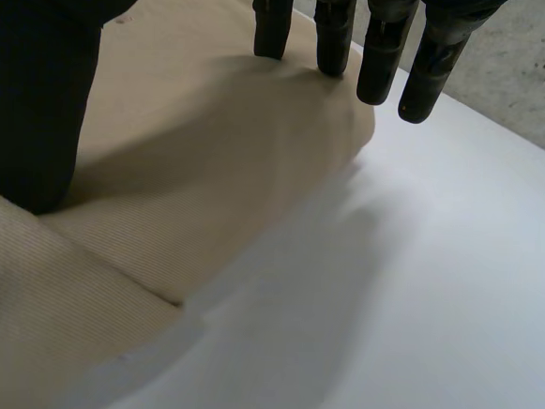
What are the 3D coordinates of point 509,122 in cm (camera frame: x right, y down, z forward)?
(30.1, -10.4, 47.6)

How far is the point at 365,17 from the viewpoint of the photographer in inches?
21.64

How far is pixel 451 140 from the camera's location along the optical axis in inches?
16.86

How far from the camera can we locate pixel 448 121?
45.8cm

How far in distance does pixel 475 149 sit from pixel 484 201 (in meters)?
0.086

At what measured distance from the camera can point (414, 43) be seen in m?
0.521

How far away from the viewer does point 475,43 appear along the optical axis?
47.4 cm

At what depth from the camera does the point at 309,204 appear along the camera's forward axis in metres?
0.306

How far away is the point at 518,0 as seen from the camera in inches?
17.14

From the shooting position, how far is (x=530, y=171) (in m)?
0.426

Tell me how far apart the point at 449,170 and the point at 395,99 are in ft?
0.385

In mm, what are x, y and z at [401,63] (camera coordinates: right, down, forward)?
(185, -204, 537)

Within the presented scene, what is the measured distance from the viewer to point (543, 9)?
1.393 feet

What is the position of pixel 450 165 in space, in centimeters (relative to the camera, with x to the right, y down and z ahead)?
(18.8, -4.1, 39.4)
